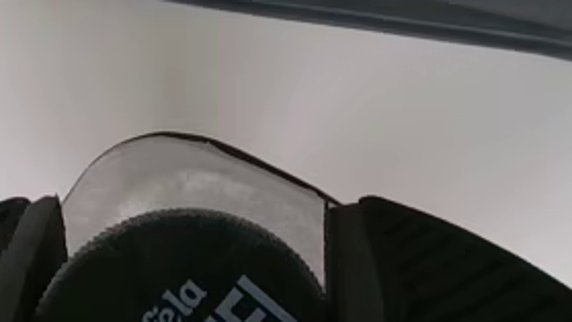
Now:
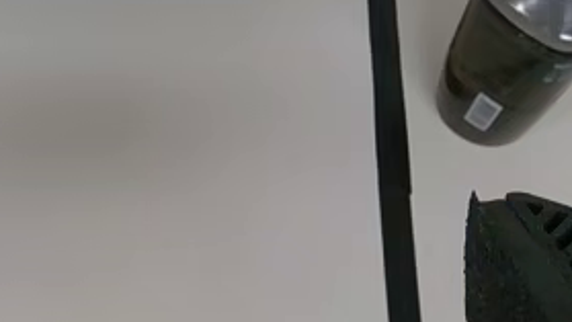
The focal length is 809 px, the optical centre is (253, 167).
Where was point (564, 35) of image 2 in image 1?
out of view
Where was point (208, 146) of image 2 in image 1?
out of view
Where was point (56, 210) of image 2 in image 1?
out of view
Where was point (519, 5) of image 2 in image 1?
out of view
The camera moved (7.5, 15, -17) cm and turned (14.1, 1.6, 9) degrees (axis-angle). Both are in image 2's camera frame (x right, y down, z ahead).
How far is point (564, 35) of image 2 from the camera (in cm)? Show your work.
Same point in image 1: out of view, so can't triangulate
Depth by eye ≈ 37.6 cm
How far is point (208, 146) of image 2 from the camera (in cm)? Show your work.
Same point in image 1: out of view, so can't triangulate
Depth by eye ≈ 48.0 cm
